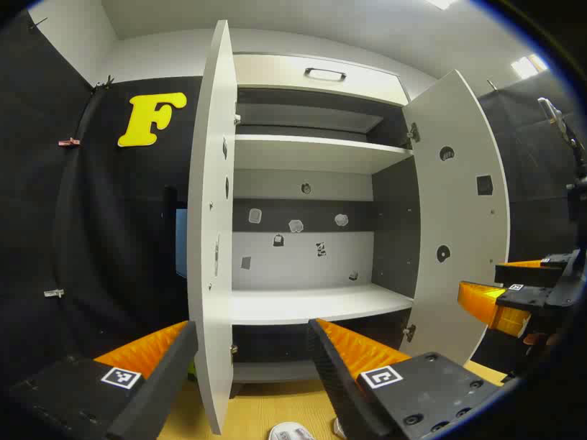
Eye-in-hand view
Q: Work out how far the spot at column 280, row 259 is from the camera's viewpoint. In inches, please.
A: 29.2 inches
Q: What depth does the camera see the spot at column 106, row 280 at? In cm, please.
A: 65.1 centimeters
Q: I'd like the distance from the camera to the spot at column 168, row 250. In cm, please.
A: 77.1 centimeters
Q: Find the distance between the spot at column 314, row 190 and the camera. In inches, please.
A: 30.6 inches
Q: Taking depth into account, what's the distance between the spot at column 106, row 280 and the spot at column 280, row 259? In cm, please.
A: 69.6 centimeters
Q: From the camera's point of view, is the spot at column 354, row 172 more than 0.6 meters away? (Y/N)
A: Y
